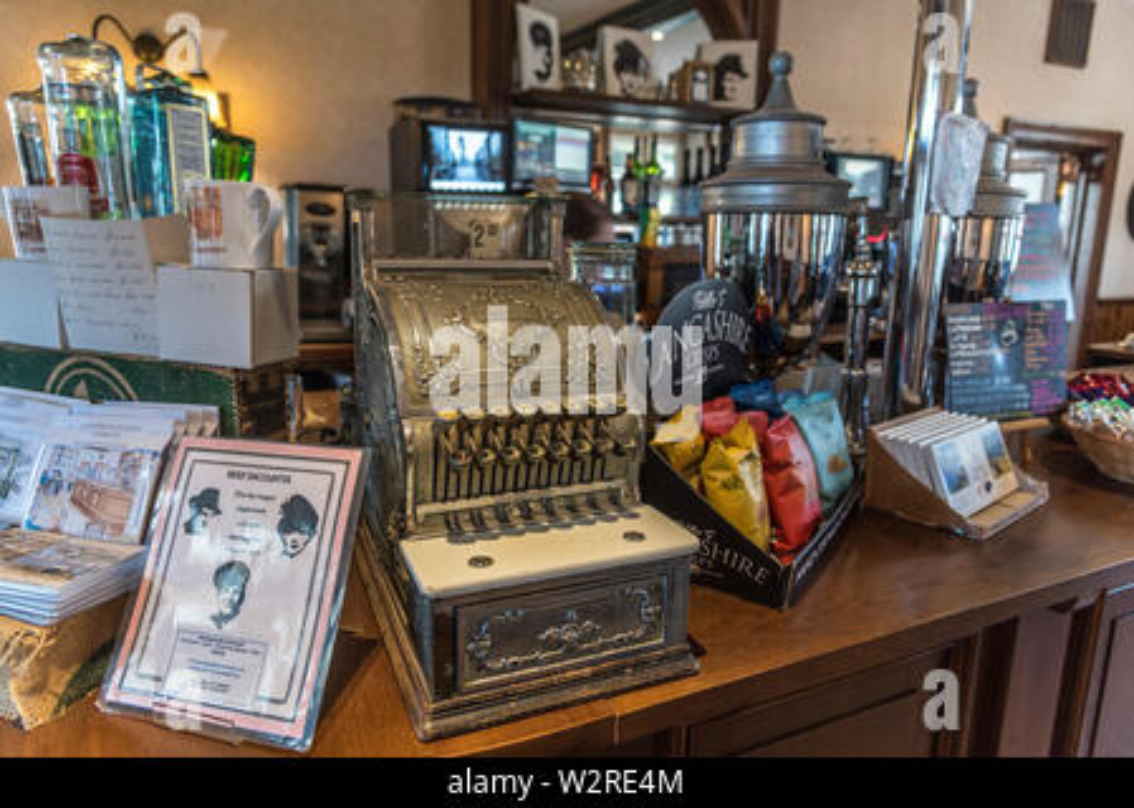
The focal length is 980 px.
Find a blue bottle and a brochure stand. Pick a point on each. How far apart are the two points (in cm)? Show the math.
Blue bottle: pixel (167, 140), depth ≈ 116.9 cm
Brochure stand: pixel (933, 506), depth ≈ 125.0 cm
Offset across the image ≈ 104.5 cm
Depth offset = 125.0 − 116.9 = 8.1 cm
Distance = √(offset across the image² + depth offset²) = √(104.5² + 8.1²) = 104.8 cm
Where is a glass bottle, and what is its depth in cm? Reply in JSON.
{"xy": [89, 122], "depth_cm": 110.1}
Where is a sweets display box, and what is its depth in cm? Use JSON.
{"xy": [733, 546], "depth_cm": 105.2}
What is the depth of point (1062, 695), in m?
1.288
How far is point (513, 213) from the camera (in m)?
1.205
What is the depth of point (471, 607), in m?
0.859
